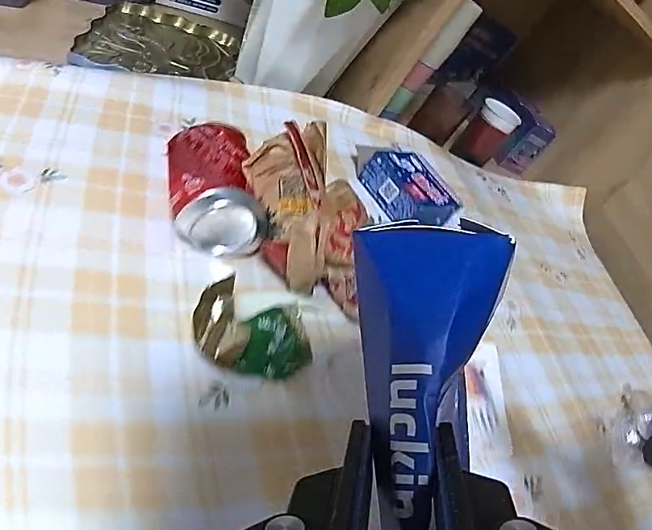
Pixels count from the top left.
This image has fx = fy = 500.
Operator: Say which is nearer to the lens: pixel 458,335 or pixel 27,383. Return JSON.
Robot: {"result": "pixel 458,335"}
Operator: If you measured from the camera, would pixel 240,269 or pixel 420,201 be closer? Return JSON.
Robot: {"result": "pixel 240,269"}
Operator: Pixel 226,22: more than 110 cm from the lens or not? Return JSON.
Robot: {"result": false}
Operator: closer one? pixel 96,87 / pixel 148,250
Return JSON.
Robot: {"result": "pixel 148,250"}
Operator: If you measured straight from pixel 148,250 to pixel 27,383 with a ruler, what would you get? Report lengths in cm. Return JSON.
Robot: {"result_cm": 12.9}
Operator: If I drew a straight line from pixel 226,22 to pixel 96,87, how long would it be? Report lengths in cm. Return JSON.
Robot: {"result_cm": 36.7}
